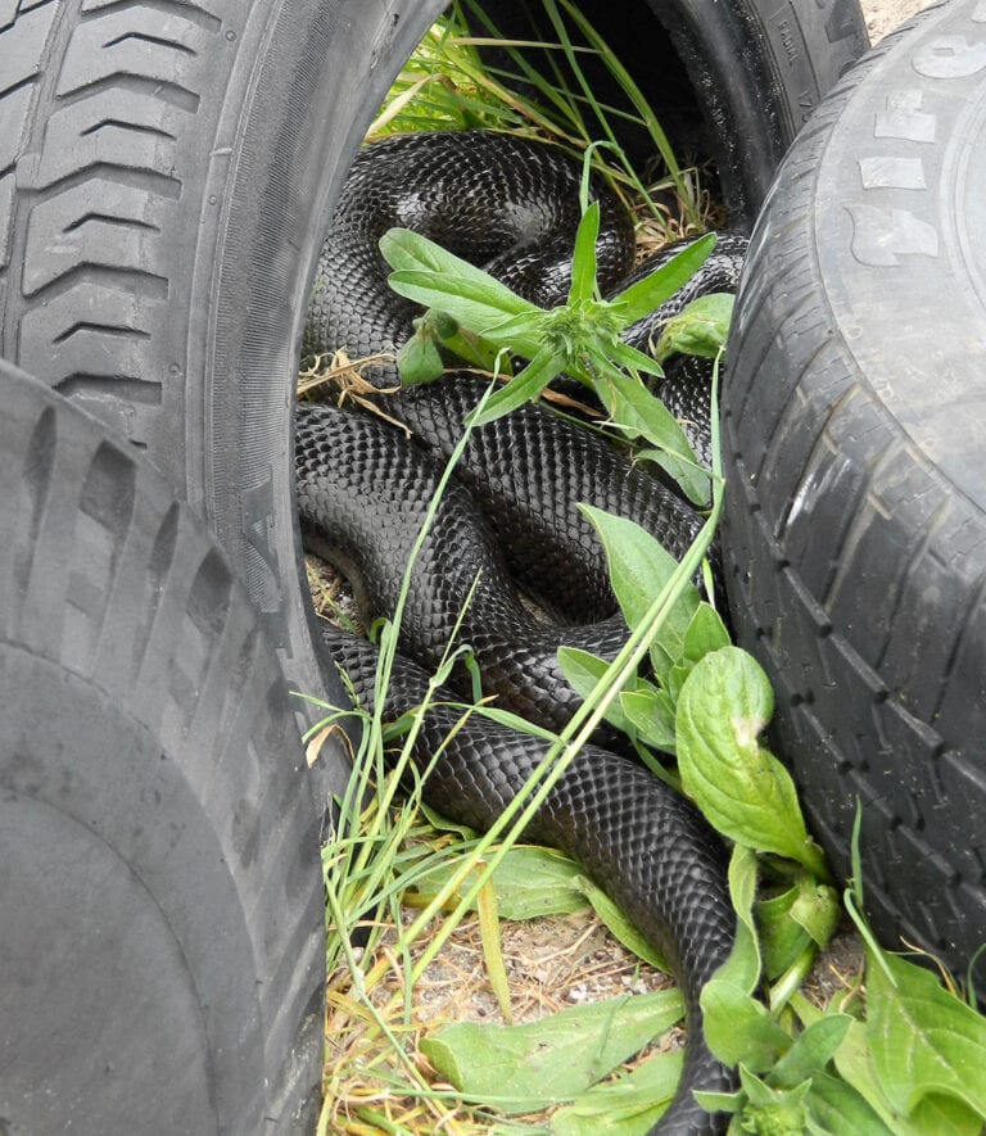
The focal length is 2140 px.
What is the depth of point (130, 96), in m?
0.706
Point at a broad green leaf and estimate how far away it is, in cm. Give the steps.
Location: (550, 1051)
Endpoints: (442, 1075), (681, 1015)
Apparent span = √((681 - 442)² + (1075 - 1015)²) = 246 px
Physical span ≈ 8.3 cm
Depth = focal length × physical span / apparent span = 2140 × 8.3 / 246 = 72.2 cm
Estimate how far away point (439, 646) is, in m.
0.908
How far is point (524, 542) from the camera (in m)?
0.979
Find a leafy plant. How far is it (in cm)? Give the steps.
Location: (560, 335)
Endpoints: (390, 279), (714, 353)
Apparent span = √((714 - 390)² + (353 - 279)²) = 332 px
Physical span ≈ 13.4 cm
Depth = focal length × physical span / apparent span = 2140 × 13.4 / 332 = 86.4 cm
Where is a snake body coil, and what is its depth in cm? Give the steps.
Location: (503, 541)
Endpoints: (388, 140), (681, 1126)
Apparent span = √((681 - 388)² + (1126 - 140)²) = 1029 px
Physical span ≈ 46.2 cm
Depth = focal length × physical span / apparent span = 2140 × 46.2 / 1029 = 96.1 cm
